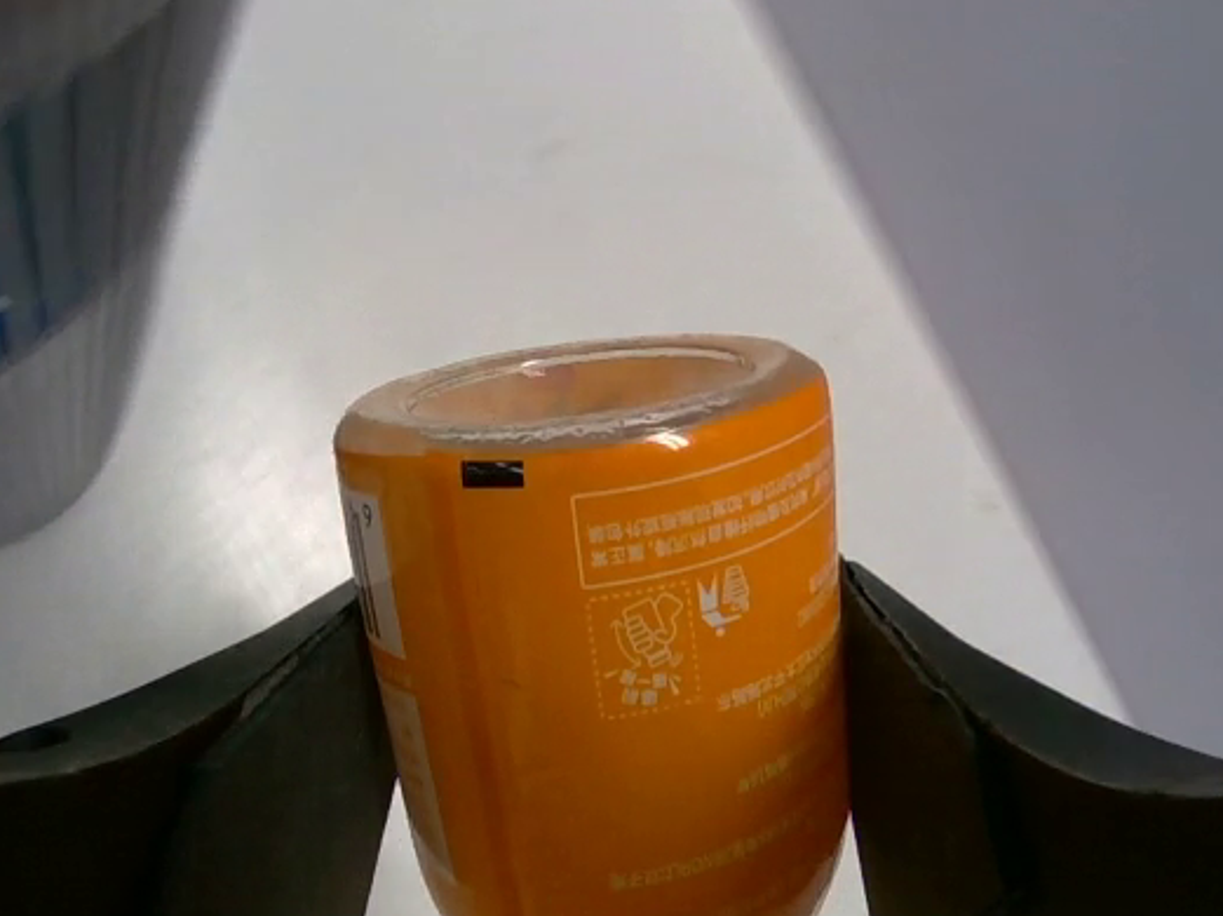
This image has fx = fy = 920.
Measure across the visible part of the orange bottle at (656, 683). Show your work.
True size ≈ 5.7 cm
Endpoints: (382, 695), (841, 675)
Apparent size = sqrt((841 - 382)^2 + (695 - 675)^2) = 459 px
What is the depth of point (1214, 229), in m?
0.39
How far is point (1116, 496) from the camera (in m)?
0.48
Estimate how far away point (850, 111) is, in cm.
48.6
